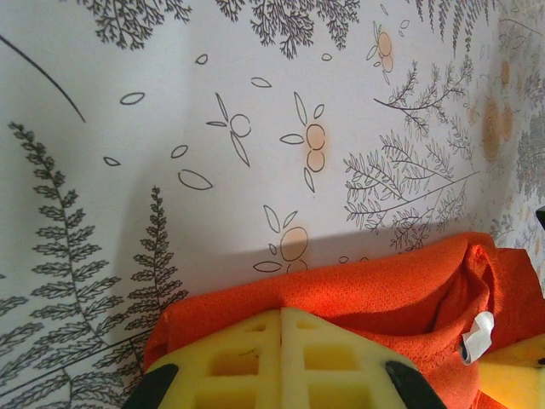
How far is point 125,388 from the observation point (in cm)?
7.5

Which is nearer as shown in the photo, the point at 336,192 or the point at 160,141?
the point at 160,141

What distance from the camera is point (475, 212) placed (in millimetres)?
228

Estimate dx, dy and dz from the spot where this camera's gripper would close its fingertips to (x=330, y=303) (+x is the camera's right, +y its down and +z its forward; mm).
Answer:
(16, -3, 13)

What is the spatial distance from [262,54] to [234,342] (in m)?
0.08

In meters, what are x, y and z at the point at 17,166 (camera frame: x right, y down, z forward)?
(-0.047, -0.007, 0.060)

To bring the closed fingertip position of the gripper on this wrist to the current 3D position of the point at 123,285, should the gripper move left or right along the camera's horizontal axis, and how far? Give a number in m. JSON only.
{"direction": "left", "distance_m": 0.036}

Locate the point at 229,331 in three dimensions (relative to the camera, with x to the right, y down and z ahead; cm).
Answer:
(-1.1, 3.0, 7.8)

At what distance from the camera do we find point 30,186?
62mm

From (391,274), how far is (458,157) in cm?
11.5

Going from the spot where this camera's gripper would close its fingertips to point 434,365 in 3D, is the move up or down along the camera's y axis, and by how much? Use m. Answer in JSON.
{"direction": "down", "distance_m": 0.031}

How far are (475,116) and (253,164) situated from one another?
192 millimetres

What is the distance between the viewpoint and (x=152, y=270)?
78mm

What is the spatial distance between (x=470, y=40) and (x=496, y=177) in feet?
0.35

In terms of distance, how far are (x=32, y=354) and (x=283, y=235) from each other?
6.8cm

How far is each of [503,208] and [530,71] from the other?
14.5 centimetres

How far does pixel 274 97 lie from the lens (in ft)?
0.33

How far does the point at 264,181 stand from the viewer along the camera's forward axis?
100 mm

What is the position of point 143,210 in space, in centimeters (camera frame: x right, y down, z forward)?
(-3.0, 0.1, 7.6)

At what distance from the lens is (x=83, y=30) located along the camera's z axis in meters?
0.07

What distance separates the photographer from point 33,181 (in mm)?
62

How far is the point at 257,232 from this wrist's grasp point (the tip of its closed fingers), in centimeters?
2.8

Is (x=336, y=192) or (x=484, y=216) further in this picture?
(x=484, y=216)

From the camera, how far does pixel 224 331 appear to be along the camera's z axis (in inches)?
3.06

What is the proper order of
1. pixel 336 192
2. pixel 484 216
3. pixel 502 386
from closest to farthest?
pixel 336 192 → pixel 502 386 → pixel 484 216

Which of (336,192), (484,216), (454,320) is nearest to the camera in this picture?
(336,192)

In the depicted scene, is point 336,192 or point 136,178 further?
point 336,192
